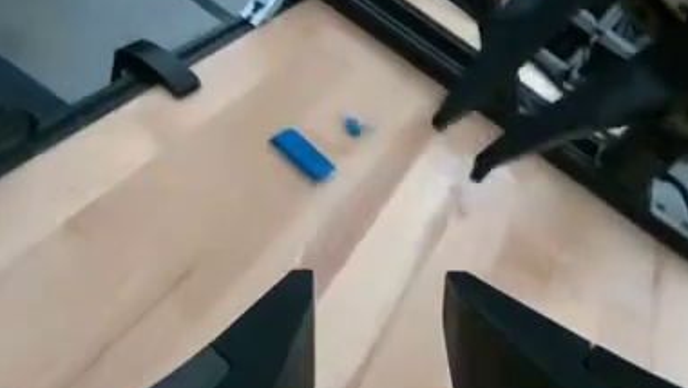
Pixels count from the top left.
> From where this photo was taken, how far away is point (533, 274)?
About 46 centimeters.
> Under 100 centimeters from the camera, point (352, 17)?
Yes.
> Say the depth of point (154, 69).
About 42 centimeters.
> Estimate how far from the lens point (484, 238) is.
About 47 centimeters.
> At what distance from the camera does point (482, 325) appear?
About 9 centimeters.
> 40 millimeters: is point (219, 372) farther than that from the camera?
Yes.
